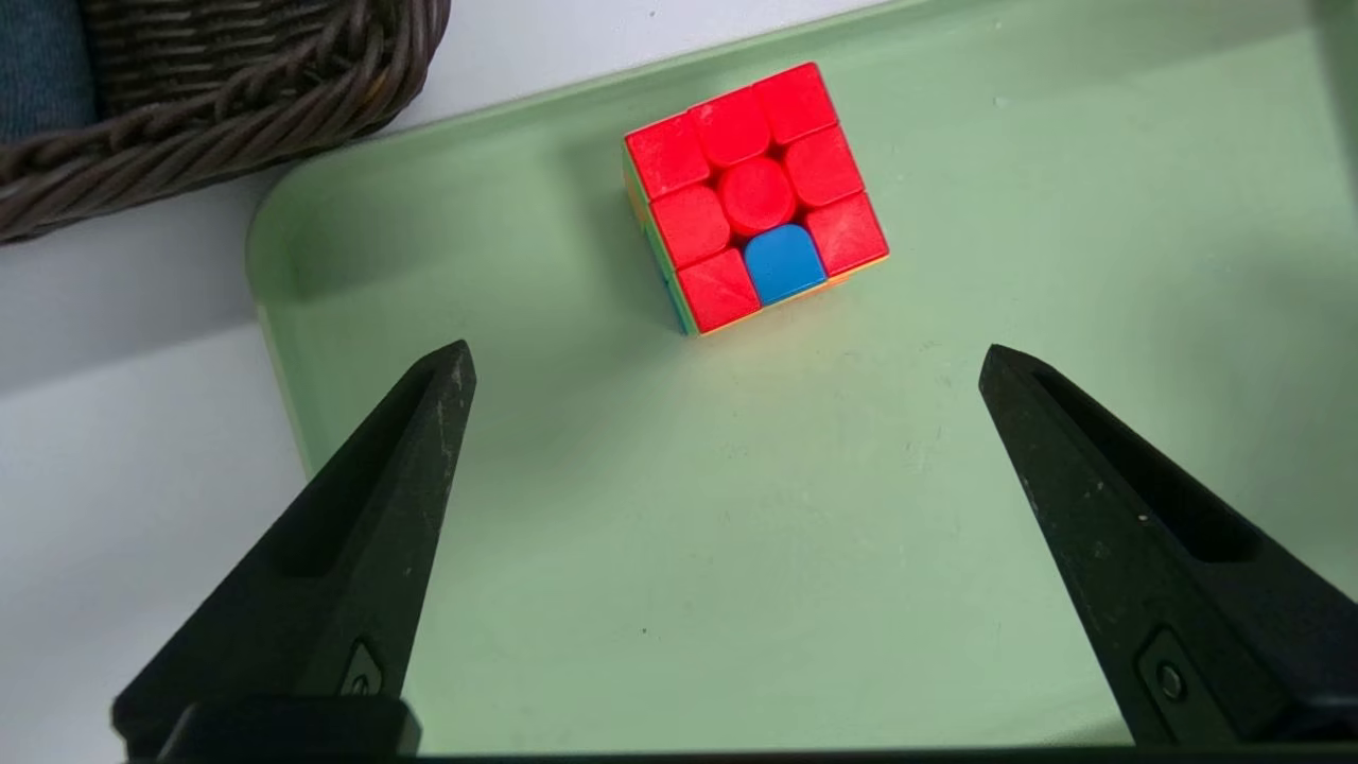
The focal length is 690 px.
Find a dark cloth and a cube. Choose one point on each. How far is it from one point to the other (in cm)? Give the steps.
Dark cloth: pixel (37, 65), depth ≈ 18.3 cm
Cube: pixel (756, 193), depth ≈ 17.8 cm
Difference across the image ≈ 19.7 cm
Depth difference = 18.3 - 17.8 = 0.5 cm
Straight-line distance = √(difference across the image² + depth difference²) = √(19.7² + 0.5²) = 19.7 cm
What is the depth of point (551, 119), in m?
0.23
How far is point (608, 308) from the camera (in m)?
0.23
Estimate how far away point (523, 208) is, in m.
0.23
